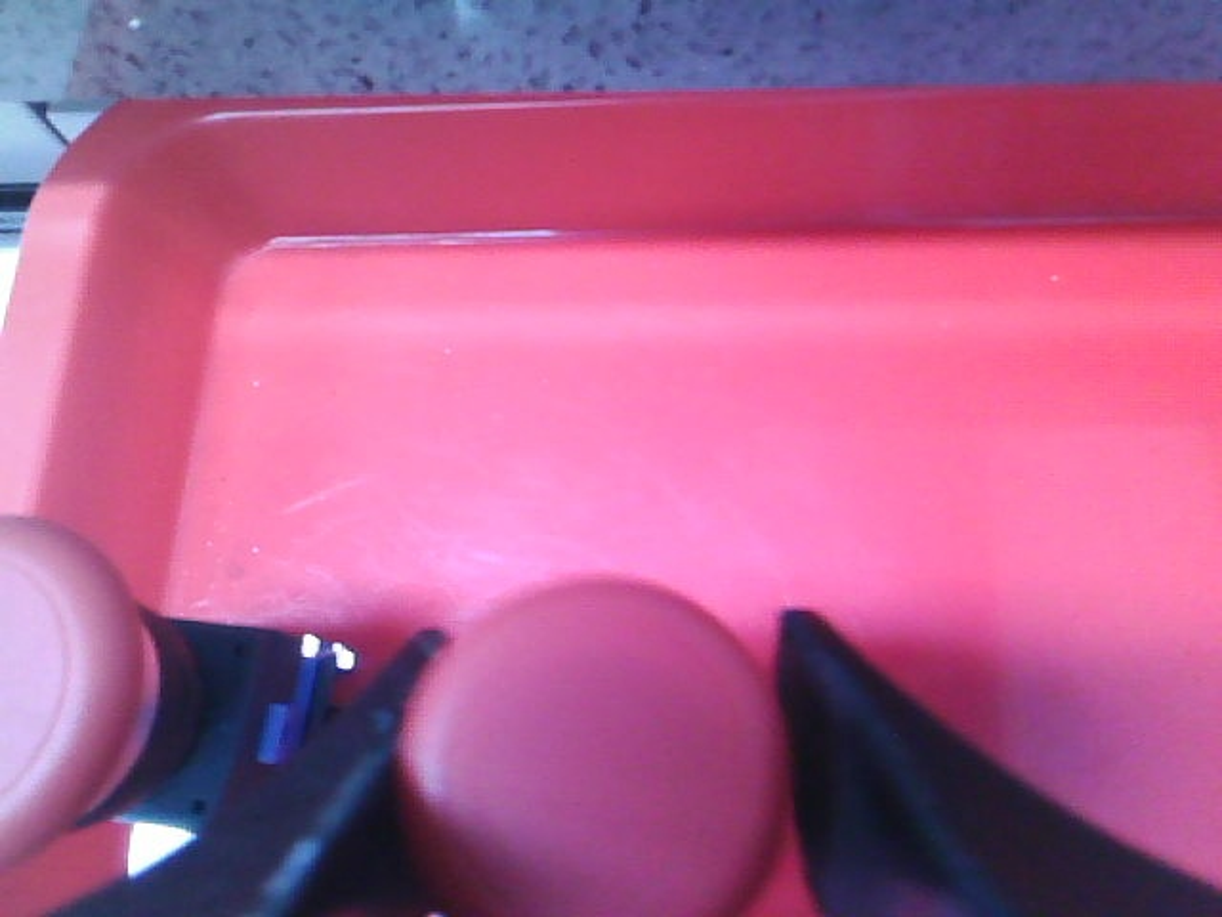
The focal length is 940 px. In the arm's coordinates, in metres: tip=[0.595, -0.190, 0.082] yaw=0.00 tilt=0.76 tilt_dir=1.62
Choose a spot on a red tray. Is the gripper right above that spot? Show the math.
Red tray: at (358, 371)
Going straight down, the gripper lands at: (629, 694)
Offset right in the picture ≈ -0.055 m
Offset up in the picture ≈ 0.072 m
Picture right, in the arm's axes = (cos(yaw), sin(yaw)) = (cos(0.00), sin(0.00)) = (1.000, 0.000)
Picture up, in the arm's axes = (-sin(yaw), cos(yaw)) = (0.000, 1.000)
Move = offset right * picture right + offset up * picture up = -0.055 * (1.000, 0.000) + 0.072 * (0.000, 1.000) = (-0.055, 0.072) m
Goal = tip + move = (0.595, -0.190) + (-0.055, 0.072) = (0.540, -0.118) m
Length of the move = sqrt((-0.055)^2 + 0.072^2) = 0.091 m
Lined up (within 0.02 m)? 0.091 >= 0.02, so no
